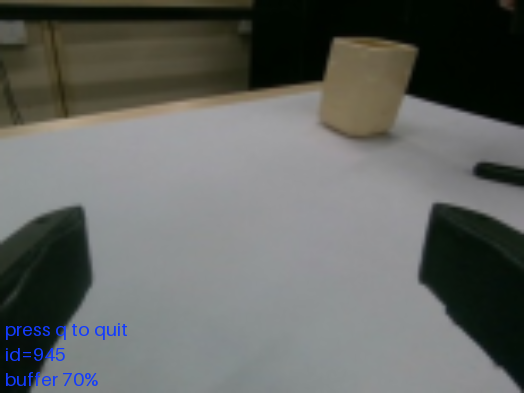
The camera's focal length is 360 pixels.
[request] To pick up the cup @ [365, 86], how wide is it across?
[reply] The cup @ [365, 86]: about 98 millimeters.
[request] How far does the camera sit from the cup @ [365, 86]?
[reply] Around 411 millimeters.
